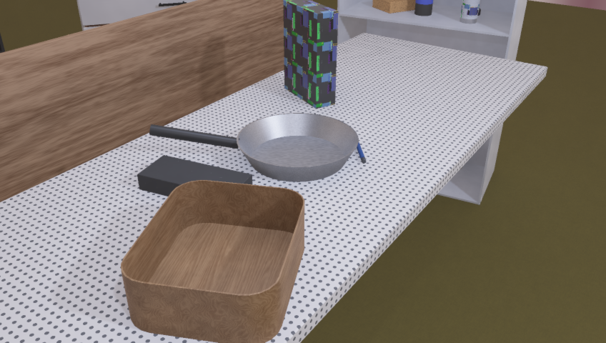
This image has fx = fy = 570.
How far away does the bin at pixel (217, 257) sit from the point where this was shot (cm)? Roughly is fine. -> 85 centimeters.
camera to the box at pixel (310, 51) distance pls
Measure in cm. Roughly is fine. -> 130 centimeters or so.
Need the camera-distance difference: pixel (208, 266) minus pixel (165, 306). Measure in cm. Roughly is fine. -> Something like 14 centimeters.
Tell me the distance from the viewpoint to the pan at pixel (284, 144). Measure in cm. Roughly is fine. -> It's 118 centimeters away.
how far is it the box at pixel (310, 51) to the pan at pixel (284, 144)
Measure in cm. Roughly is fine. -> Roughly 26 centimeters in a straight line.
